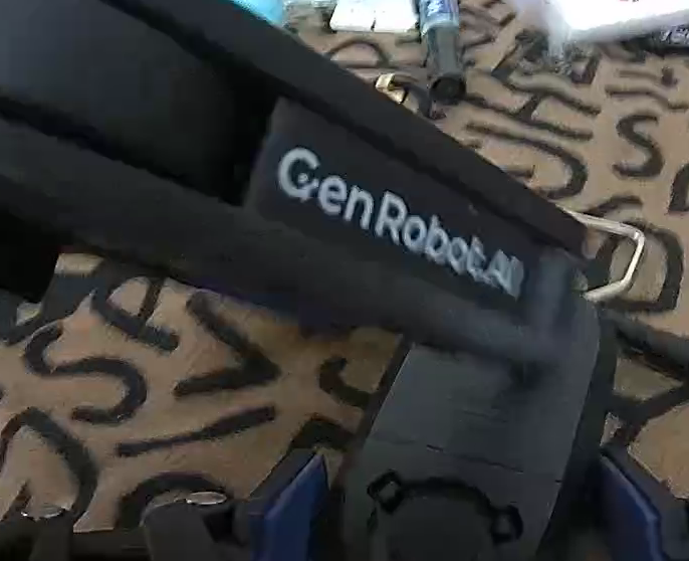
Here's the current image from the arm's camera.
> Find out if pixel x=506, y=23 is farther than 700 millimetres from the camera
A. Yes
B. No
B.
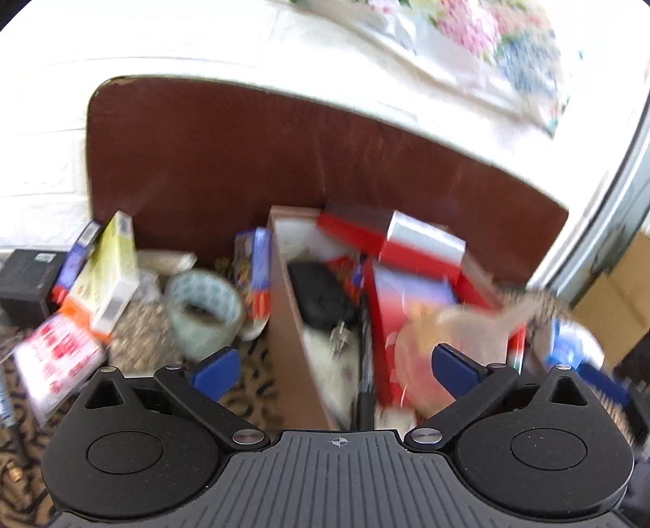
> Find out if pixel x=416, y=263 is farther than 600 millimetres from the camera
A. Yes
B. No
B.
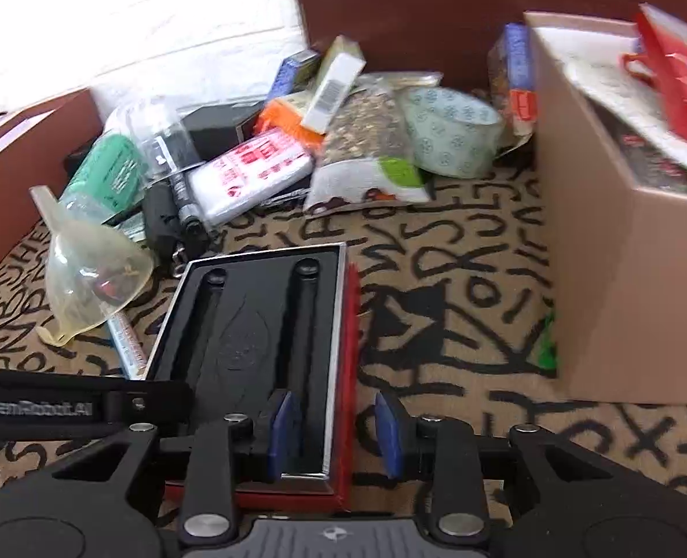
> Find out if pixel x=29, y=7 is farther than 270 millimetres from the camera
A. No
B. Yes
B.
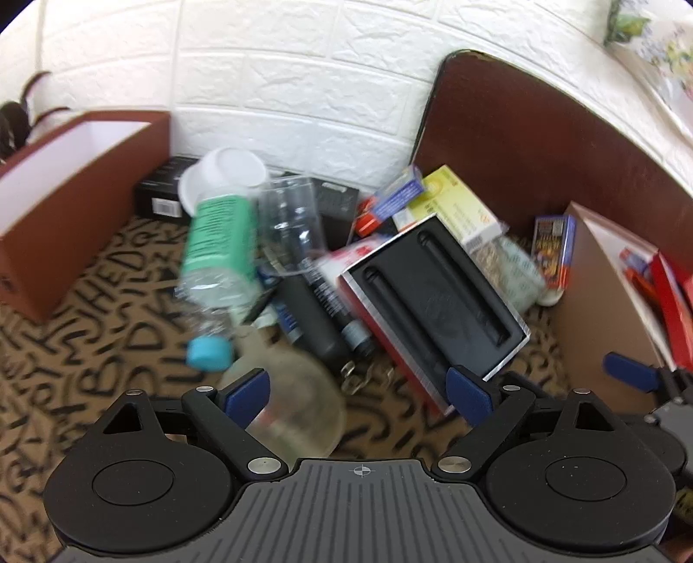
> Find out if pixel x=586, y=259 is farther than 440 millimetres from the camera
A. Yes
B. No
B.
